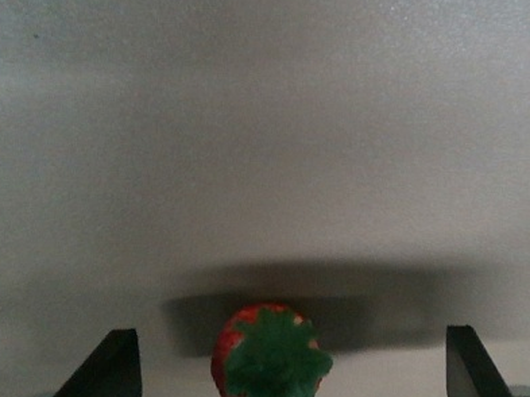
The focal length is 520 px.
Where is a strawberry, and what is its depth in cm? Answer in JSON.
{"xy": [270, 361], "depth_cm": 14.0}
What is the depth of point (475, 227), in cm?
15.1
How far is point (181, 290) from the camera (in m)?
0.15
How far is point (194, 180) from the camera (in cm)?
14.2
